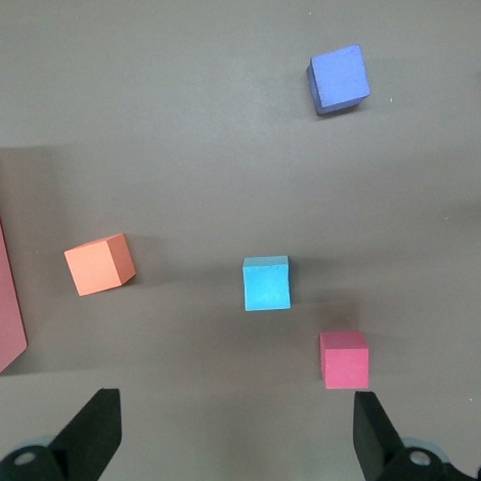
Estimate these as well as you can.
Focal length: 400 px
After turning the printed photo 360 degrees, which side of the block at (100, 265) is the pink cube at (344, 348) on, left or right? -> right
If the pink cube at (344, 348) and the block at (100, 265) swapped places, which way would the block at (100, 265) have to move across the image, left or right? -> right
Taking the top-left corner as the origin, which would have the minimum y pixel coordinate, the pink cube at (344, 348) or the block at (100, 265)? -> the block
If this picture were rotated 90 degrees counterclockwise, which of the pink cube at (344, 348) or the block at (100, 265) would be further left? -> the block
